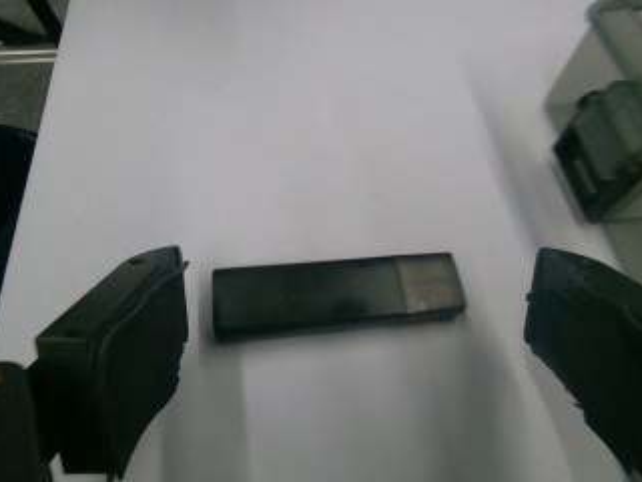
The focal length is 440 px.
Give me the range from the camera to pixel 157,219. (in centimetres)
about 12.2 centimetres

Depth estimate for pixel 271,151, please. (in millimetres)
about 135 millimetres

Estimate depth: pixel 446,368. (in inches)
about 4.2 inches

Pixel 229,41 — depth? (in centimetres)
about 15.9 centimetres

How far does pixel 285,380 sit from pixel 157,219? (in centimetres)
about 5.7 centimetres

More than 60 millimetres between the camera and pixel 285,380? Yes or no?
yes

